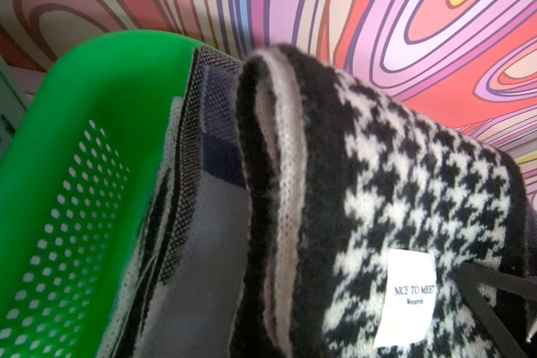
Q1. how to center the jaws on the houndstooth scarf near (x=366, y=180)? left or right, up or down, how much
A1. Move 2.4 cm to the right and 5.6 cm up.

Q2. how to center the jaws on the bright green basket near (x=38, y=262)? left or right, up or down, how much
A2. Move 12.5 cm to the left and 1.5 cm up.

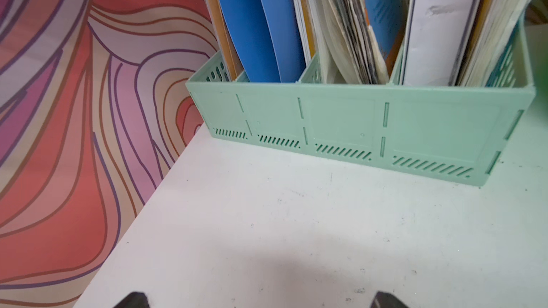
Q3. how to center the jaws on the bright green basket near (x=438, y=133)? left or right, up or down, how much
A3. Move 14.8 cm to the right and 2.7 cm up.

